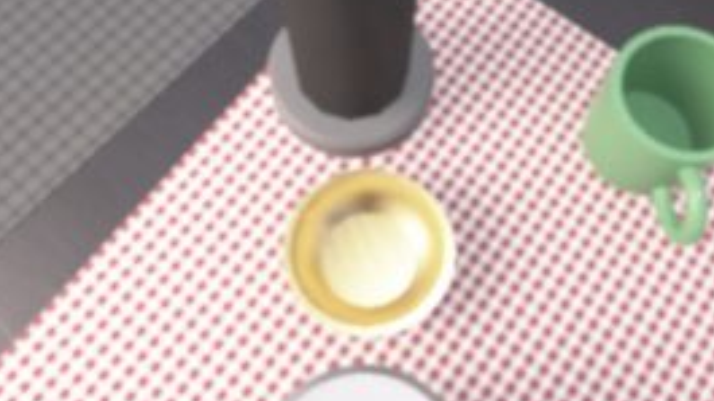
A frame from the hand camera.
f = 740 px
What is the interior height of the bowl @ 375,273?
2.1 centimeters
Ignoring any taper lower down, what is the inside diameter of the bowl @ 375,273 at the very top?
7.5 centimeters
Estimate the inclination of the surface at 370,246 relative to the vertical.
90°
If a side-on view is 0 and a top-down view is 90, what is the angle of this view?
73°
